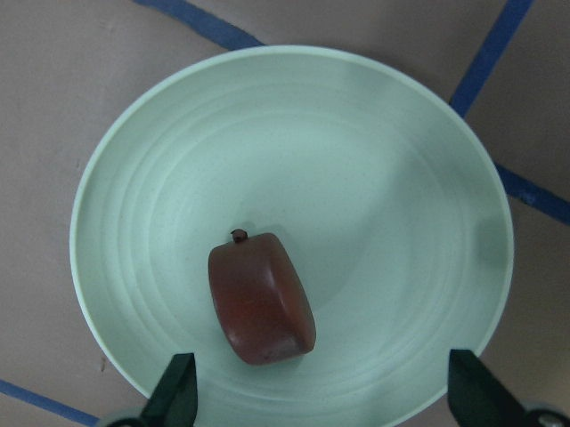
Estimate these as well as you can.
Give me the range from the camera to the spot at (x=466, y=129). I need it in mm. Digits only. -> 162
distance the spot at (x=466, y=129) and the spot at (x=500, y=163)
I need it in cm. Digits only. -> 4.6
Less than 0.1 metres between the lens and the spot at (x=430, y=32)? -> No
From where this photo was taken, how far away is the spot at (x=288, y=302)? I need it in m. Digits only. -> 0.174
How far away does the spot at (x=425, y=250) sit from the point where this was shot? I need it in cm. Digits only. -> 20.3
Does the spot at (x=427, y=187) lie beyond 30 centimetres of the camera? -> No
